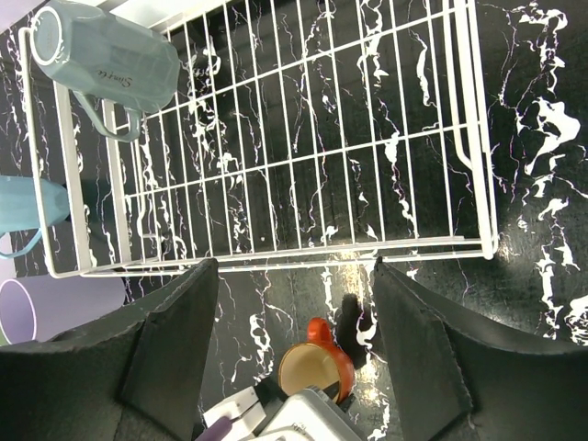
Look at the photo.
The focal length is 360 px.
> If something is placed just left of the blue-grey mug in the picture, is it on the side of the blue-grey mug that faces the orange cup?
No
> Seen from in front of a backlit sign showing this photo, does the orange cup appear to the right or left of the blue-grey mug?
Right
